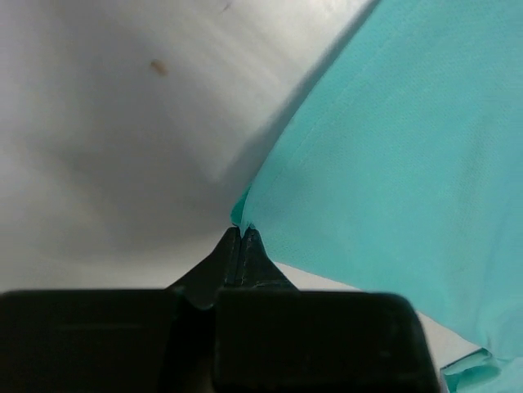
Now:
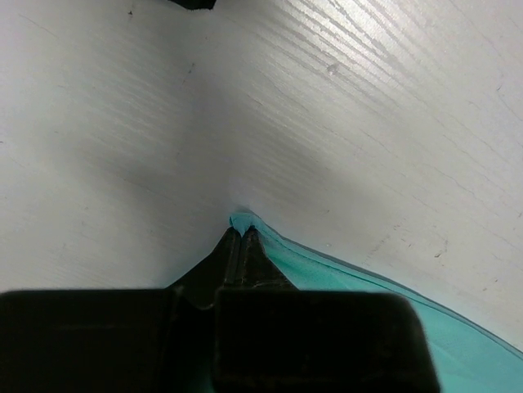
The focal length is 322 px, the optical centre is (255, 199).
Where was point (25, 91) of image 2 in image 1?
out of view
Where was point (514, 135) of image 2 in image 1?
out of view
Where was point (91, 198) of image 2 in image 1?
out of view
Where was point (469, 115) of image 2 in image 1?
out of view
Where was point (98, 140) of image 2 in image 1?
out of view
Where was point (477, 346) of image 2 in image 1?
out of view
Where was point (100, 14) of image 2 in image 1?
out of view
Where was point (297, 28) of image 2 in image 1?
out of view
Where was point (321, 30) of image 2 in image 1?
out of view
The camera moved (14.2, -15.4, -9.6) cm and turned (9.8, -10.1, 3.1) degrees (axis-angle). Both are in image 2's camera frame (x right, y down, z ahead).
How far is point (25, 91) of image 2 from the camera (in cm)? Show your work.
In image 1: out of view, so can't triangulate
Estimated depth ~ 11.3 cm
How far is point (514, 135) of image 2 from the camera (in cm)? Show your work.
In image 1: out of view, so can't triangulate
Estimated depth ~ 12.9 cm
